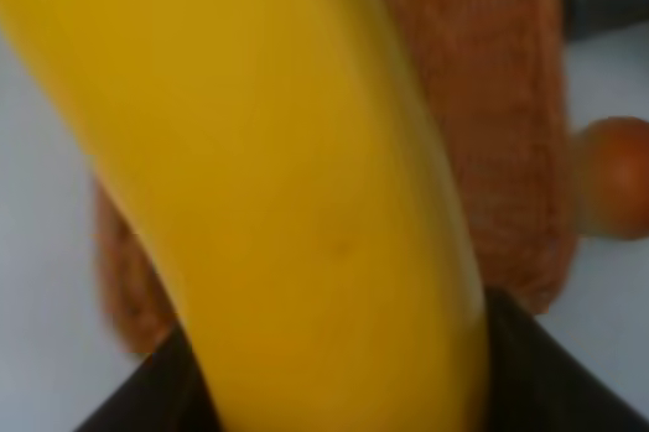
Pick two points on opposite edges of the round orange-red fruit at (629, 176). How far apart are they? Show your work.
Actual span ≈ 6.2 cm
Edges: (629, 116), (629, 239)
Apparent span = 239 - 116 = 123 px
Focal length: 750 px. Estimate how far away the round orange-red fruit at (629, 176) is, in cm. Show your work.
Distance = focal length × actual span / apparent span = 750 × 6.2 / 123 = 37.8 cm
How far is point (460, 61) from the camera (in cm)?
32.5
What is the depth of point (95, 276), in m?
0.28
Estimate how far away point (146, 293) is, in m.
0.23
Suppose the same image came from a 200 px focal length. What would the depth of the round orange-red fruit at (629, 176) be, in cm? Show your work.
Distance = focal length × actual span / apparent span = 200 × 6.2 / 123 = 10.1 cm
